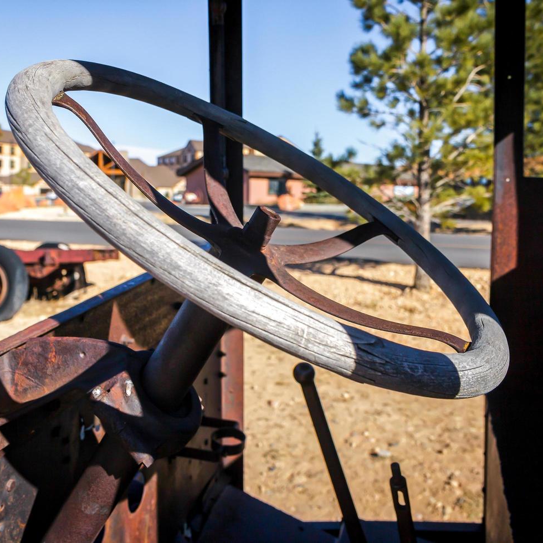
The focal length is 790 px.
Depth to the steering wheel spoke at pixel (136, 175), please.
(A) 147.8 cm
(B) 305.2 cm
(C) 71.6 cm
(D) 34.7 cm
(C) 71.6 cm
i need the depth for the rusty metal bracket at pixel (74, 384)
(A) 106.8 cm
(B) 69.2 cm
(B) 69.2 cm
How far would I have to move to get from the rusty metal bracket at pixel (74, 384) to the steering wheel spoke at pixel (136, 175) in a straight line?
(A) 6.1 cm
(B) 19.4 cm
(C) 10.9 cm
(B) 19.4 cm
